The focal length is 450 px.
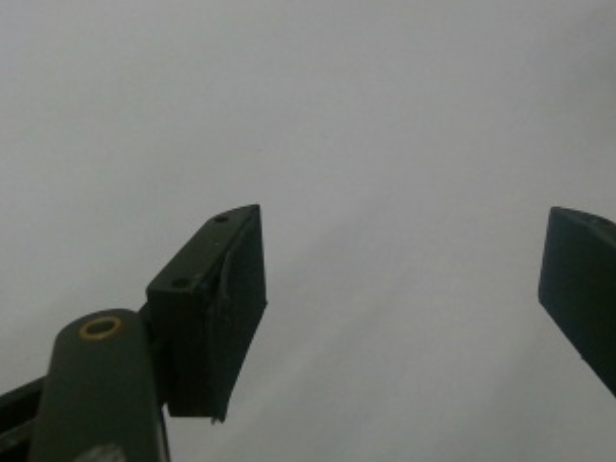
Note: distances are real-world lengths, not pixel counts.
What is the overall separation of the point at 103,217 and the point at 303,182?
8.8 cm

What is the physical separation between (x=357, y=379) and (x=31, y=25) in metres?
0.26

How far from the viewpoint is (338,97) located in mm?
244

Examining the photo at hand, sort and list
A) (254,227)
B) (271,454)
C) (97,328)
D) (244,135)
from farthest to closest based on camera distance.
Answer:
(244,135)
(271,454)
(254,227)
(97,328)

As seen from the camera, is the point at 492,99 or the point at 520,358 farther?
the point at 492,99

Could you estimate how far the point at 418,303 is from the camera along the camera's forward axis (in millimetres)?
185

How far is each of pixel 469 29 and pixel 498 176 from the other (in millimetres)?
121

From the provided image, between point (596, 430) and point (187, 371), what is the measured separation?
168 mm

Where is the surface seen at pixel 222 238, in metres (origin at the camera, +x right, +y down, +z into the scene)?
(-0.016, 0.001, 0.088)

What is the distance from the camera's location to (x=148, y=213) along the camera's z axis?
0.20m

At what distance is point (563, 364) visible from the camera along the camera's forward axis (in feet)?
0.57

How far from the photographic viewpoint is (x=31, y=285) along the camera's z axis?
18.5cm

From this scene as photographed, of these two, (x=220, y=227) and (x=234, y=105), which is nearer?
(x=220, y=227)

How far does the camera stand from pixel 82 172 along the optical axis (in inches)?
8.35

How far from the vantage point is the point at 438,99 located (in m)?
0.25

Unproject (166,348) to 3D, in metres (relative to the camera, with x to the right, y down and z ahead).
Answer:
(-0.022, 0.019, 0.073)

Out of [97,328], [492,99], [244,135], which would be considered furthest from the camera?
[492,99]

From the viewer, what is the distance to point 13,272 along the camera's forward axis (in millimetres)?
187

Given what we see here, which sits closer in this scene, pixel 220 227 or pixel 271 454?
pixel 220 227

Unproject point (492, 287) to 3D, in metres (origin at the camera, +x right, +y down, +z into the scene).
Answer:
(0.082, 0.025, 0.190)

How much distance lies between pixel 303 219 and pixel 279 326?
5.0 centimetres

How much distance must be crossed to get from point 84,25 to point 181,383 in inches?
10.02

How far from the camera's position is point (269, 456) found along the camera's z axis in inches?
6.12
